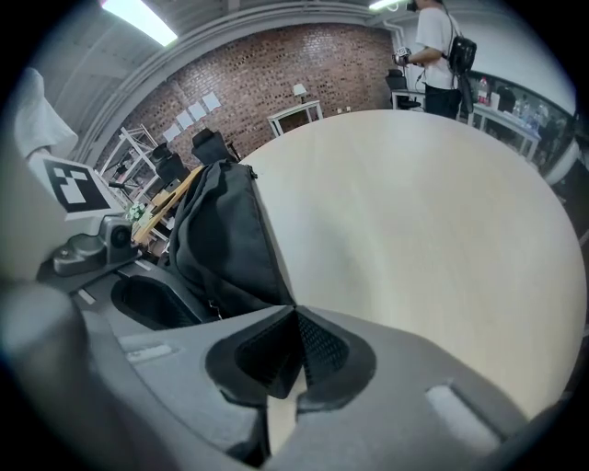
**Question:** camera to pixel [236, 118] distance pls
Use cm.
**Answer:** About 194.6 centimetres.

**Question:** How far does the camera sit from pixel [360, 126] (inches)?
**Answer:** About 14.5 inches.

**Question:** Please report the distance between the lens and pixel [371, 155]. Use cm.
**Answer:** About 24.7 centimetres.

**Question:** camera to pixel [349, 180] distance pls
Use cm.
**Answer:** About 22.2 centimetres.

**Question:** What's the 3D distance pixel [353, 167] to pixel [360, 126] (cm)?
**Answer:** About 28.7 centimetres.

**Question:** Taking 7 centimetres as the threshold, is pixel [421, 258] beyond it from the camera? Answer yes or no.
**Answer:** Yes.

